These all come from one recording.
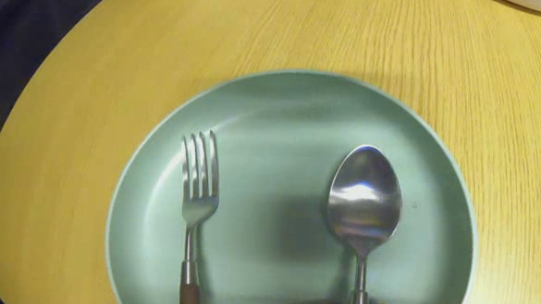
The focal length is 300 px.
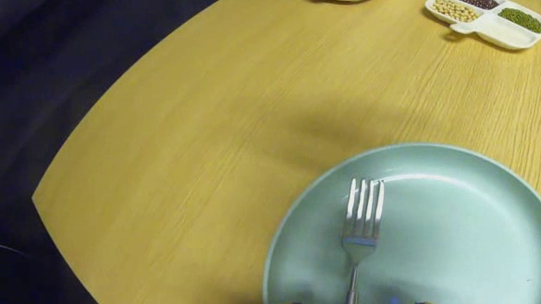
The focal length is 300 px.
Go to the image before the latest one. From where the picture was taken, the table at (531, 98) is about 6.6 inches away.
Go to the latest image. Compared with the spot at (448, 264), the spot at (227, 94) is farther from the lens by 6.7 inches.
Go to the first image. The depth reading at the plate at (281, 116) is 7.6 inches.
